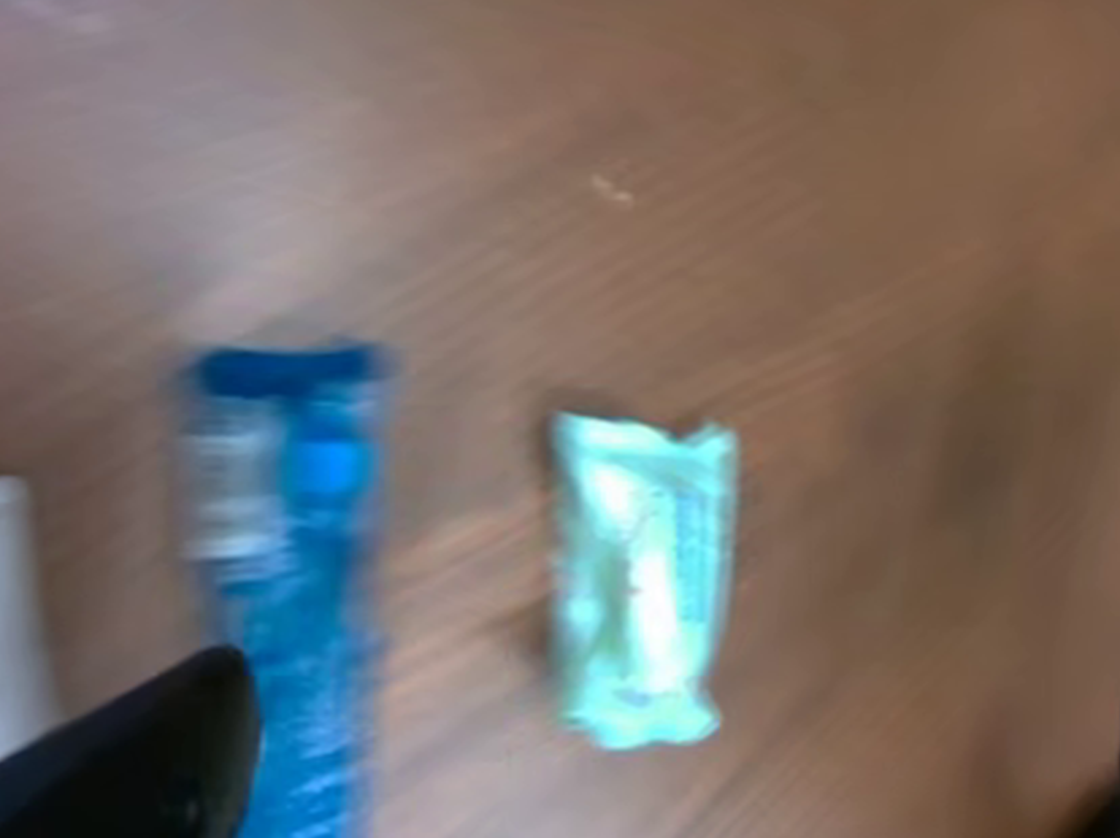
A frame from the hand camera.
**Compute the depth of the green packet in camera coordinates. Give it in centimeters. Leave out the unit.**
36.4

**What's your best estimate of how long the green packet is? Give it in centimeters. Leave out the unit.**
13.5

